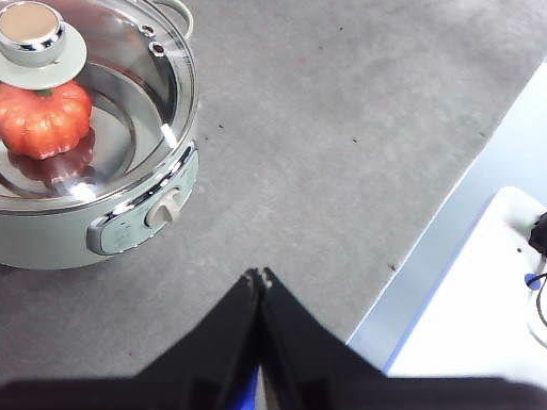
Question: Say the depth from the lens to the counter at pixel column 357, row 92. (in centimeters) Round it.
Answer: 63 centimeters

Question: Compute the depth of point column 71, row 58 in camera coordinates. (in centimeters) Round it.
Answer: 36 centimeters

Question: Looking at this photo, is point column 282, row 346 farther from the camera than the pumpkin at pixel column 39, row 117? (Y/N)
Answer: N

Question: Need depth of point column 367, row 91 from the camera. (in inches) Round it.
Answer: 25 inches

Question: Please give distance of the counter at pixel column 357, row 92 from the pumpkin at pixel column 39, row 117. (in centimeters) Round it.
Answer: 40 centimeters

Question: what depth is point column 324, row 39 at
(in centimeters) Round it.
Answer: 66 centimeters

